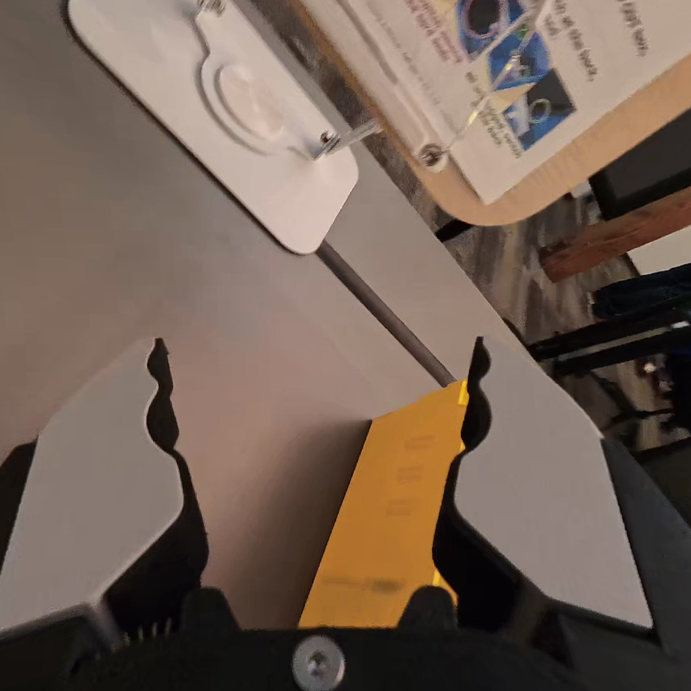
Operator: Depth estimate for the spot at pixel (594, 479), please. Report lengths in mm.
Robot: 80
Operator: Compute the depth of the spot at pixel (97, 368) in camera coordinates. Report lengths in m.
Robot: 0.23
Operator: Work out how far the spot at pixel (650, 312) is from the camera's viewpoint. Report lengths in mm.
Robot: 1605
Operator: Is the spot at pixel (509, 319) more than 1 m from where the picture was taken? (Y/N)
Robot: Y
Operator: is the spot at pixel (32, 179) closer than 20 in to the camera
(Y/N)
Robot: Y
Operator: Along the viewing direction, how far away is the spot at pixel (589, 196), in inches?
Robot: 174
